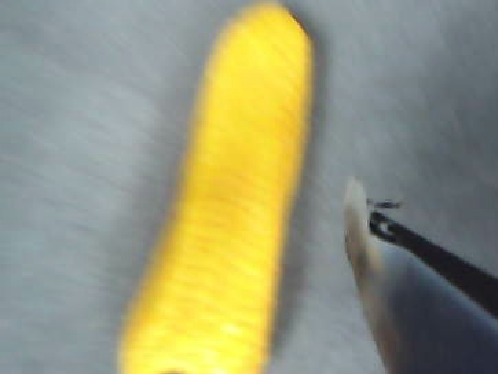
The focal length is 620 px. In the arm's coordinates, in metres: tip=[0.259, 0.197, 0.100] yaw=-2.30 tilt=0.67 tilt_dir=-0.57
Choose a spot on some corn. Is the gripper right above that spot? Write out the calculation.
Corn: at (230, 194)
Spot straight below the gripper: (188, 238)
Offset right in the image: about 0.014 m
Offset up in the image: about 0.014 m
Image right, in the arm's axes = (cos(yaw), sin(yaw)) = (cos(-2.30), sin(-2.30)) = (-0.666, -0.746)
Image up, in the arm's axes = (-sin(yaw), cos(yaw)) = (0.746, -0.666)
Move = offset right * image right + offset up * image up = 0.014 * (-0.666, -0.746) + 0.014 * (0.746, -0.666) = (0.001, -0.020) m
Goal = tip + move = (0.259, 0.197) + (0.001, -0.020) = (0.260, 0.177) m
Length of the move = sqrt(0.001^2 + (-0.020)^2) = 0.02002 m
Lined up (within 0.02 m)? 0.02002 >= 0.02, so no
